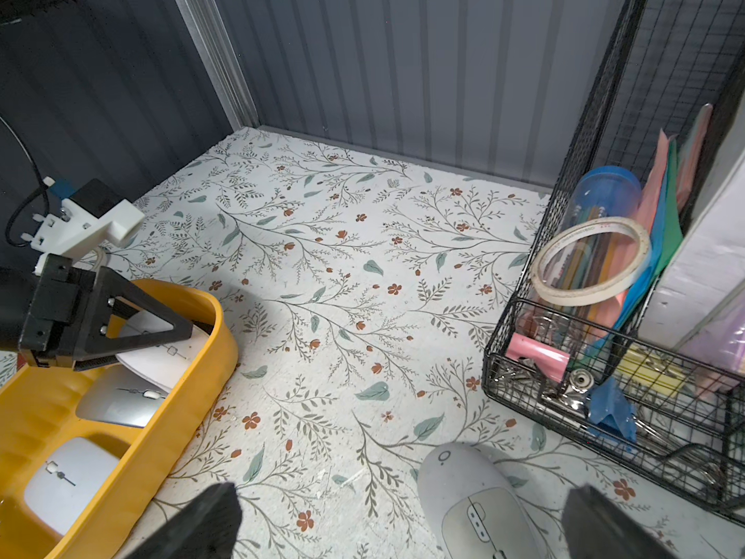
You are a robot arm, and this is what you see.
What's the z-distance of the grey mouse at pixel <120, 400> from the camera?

33.1cm

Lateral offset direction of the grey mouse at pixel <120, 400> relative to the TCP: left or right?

left

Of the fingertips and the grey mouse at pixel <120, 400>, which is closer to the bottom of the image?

the fingertips

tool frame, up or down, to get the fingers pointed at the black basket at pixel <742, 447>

down

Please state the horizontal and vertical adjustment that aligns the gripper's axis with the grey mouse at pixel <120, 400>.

left by 27.2cm, down by 13.5cm

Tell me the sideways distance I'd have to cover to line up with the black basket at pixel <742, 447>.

right by 26.5cm

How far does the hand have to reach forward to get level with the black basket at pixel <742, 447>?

13.8cm

